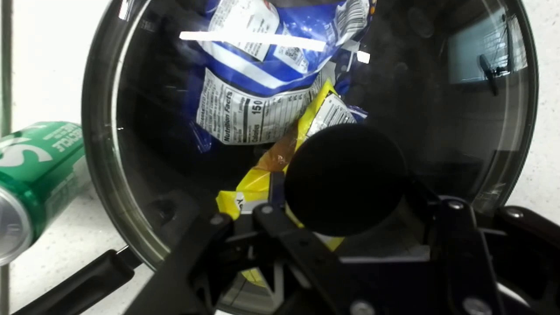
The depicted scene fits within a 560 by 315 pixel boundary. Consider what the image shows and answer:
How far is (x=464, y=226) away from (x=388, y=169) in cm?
5.4

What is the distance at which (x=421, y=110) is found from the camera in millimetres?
272

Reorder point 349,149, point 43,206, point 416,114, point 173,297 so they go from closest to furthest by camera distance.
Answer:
1. point 173,297
2. point 349,149
3. point 43,206
4. point 416,114

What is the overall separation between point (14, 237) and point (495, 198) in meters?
0.30

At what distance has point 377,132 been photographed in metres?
0.14

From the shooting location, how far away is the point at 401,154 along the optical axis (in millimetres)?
149

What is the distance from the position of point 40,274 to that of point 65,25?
0.715 ft

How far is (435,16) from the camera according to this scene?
0.24 metres

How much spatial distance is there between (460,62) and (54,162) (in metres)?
0.29

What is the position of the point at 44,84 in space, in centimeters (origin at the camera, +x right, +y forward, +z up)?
(-17.7, 23.7, 5.1)

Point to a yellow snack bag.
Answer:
[251,183]

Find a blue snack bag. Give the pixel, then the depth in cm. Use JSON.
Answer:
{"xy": [263, 78], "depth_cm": 19.4}

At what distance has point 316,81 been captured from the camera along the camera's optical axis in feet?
0.67

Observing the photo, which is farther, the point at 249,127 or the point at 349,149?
the point at 249,127

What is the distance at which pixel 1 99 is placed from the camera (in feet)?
0.78

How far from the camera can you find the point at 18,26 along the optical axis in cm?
22.3

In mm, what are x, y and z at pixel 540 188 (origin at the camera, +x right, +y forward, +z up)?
(279, 346, -37)

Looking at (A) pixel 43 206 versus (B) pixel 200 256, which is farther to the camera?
(A) pixel 43 206

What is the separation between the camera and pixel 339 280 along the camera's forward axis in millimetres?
77
